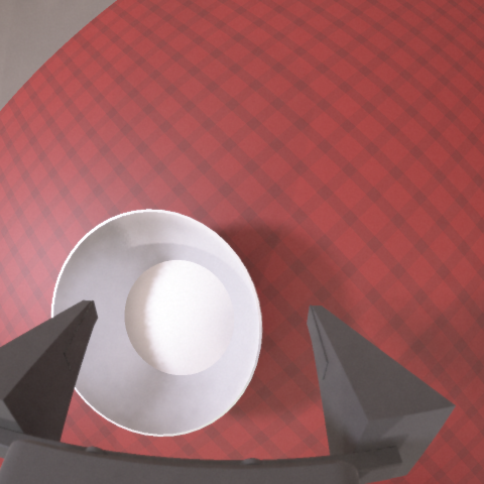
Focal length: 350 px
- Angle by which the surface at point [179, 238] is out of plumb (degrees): 27°
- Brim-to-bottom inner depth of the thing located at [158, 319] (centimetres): 6.5 centimetres
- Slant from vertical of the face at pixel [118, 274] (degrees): 33°
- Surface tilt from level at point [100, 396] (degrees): 82°
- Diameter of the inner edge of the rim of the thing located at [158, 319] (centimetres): 14.4 centimetres
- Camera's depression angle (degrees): 79°
